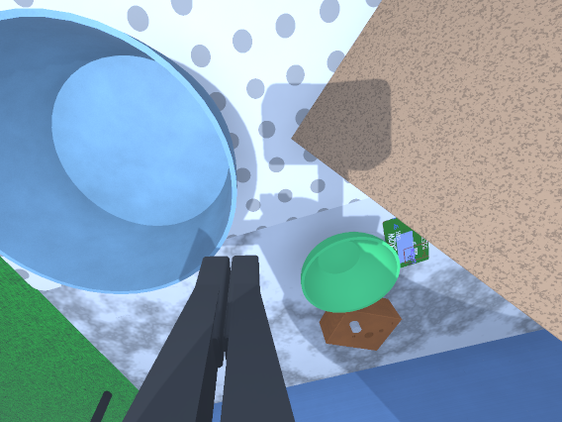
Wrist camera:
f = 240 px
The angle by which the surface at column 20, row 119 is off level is 84°.
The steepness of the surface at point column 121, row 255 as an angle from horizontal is 86°.
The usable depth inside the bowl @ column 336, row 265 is 4 cm.
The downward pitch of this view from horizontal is 61°.
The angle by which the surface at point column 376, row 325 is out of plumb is 88°.
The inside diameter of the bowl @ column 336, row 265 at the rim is 11 cm.
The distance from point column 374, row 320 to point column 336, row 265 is 9 cm.
